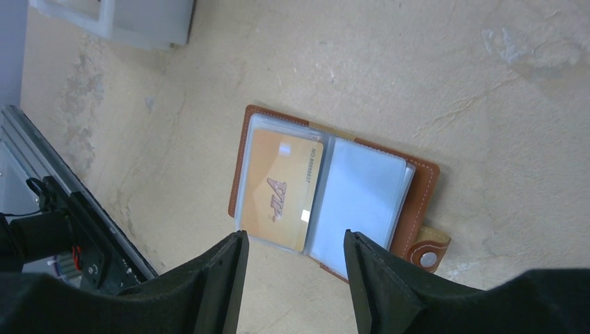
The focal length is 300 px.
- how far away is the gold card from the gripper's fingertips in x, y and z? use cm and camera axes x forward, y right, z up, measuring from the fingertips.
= (7.1, -0.9, 3.7)
